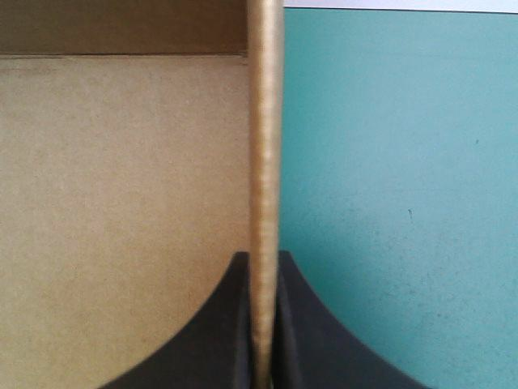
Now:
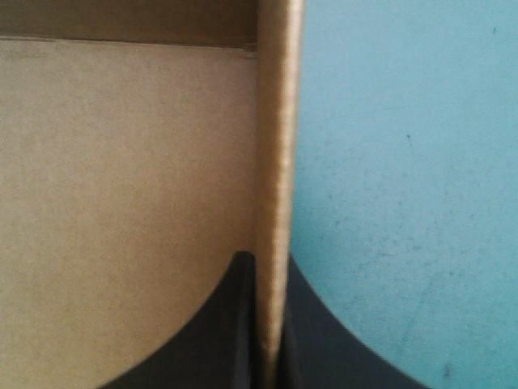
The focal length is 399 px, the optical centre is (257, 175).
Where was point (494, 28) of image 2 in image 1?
[478, 140]
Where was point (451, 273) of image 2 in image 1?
[439, 315]
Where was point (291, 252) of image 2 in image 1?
[319, 284]
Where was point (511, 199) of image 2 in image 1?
[489, 263]
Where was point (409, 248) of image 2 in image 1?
[406, 291]
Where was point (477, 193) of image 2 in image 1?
[461, 256]
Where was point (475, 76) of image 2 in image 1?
[462, 172]
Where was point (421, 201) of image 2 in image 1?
[417, 257]
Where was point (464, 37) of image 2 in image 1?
[454, 146]
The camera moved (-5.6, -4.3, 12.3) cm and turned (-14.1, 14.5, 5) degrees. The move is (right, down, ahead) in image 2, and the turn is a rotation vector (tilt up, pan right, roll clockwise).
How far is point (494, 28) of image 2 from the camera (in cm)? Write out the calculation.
In image 1: (478, 140)
Lens distortion: small
Without the rotation = (478, 140) rotated by (14.1, -14.5, -5) degrees = (360, 31)
Disparity in x = 360 - 494 = -134 px
Pixels from centre = 360 - 257 = 103 px
Depth = (focal length * move right - pixels from centre * move ahead) / disparity = (399 * (-5.6) - 103 * 12.3) / (-134) = (-2234.4 - 1266.9) / (-134) = -3501.3 / (-134) = 26.1 cm
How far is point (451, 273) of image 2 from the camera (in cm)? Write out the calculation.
In image 1: (439, 315)
Lens distortion: small
Without the rotation = (439, 315) rotated by (14.1, -14.5, -5) degrees = (328, 195)
Disparity in x = 328 - 451 = -123 px
Pixels from centre = 328 - 257 = 71 px
Depth = (focal length * move right - pixels from centre * move ahead) / disparity = (399 * (-5.6) - 71 * 12.3) / (-123) = (-2234.4 - 873.3) / (-123) = -3107.7 / (-123) = 25.3 cm
